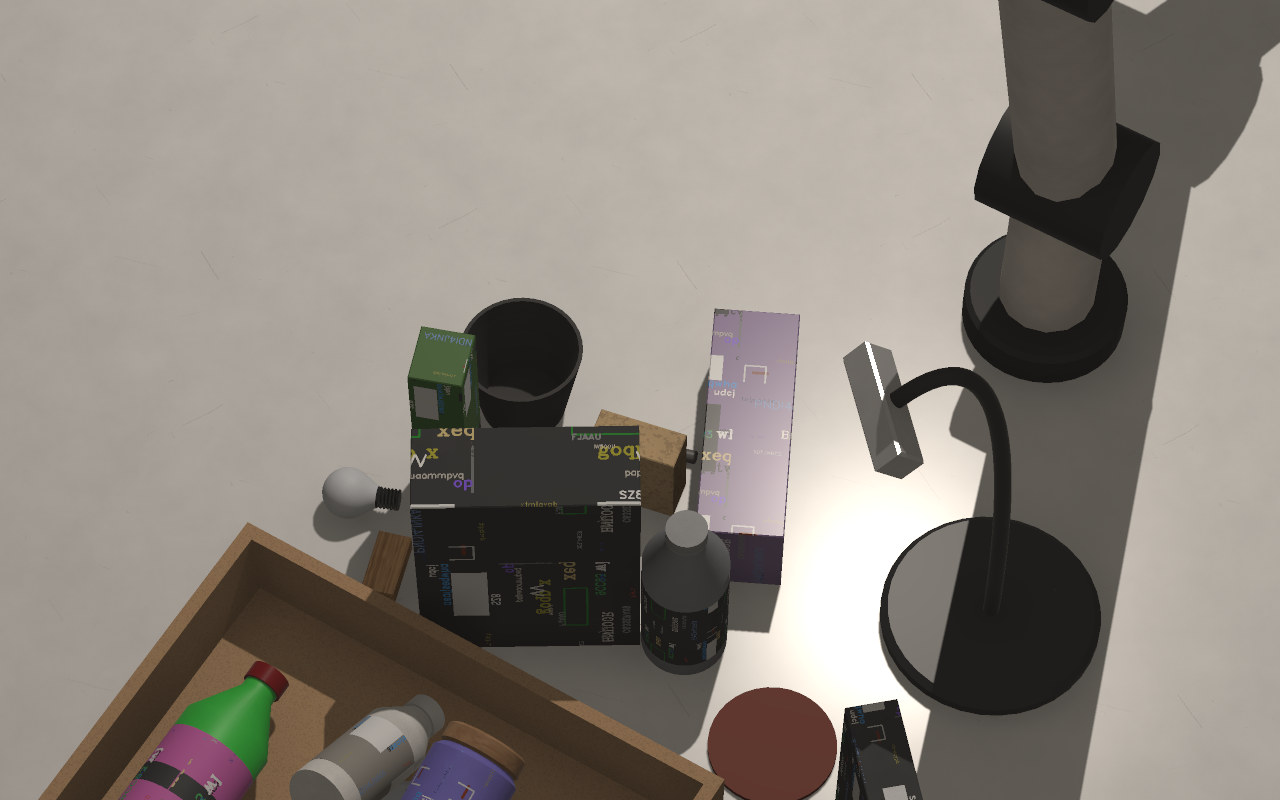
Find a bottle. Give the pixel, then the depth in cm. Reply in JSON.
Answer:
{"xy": [371, 754], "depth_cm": 269.7}

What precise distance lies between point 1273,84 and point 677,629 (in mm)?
722

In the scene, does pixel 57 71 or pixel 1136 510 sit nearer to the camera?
pixel 1136 510

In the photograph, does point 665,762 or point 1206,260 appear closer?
point 665,762

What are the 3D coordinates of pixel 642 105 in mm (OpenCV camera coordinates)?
(2, -235, 3097)

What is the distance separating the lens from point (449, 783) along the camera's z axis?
8.697 ft

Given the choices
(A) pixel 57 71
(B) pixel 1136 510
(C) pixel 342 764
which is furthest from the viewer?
(A) pixel 57 71

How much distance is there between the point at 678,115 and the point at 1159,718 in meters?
0.64

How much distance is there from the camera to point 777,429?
285.4 cm

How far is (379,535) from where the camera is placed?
113.03 inches

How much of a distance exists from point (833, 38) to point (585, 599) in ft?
1.95

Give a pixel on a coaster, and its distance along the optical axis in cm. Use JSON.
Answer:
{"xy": [772, 745], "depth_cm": 279.4}

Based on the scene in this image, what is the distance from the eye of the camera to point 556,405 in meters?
2.89

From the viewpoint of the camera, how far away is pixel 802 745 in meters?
2.79

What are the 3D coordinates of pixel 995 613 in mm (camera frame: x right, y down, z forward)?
(260, 156, 2832)

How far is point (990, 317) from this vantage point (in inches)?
116.17

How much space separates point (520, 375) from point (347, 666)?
0.28 m

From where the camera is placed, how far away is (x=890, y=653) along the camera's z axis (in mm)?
2829

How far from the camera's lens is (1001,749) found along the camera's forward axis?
9.178 ft
